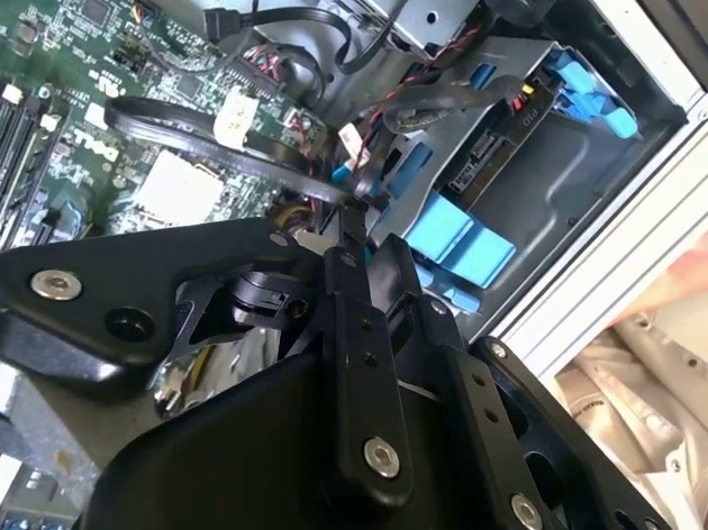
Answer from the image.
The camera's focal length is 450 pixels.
**Question:** What's the length of the vector from the point at (480,176) to the point at (386,24), in mm? Just the number.
**Answer:** 83

**Question:** Compute the norm of the vector from the point at (80,294) to the point at (684,99). Use mm. Just the number.
**Answer:** 218

**Question:** Where along the depth axis is the point at (382,130), counting from the camera, in mm? Just the number.
**Answer:** 209

**Question:** how far away is the point at (480,176) from the camera in this shot
Use mm. Just the number.
**Answer:** 196

**Question:** Compared with the point at (80,294), is the point at (386,24) closer to the camera? (Y/N)
**Answer:** N

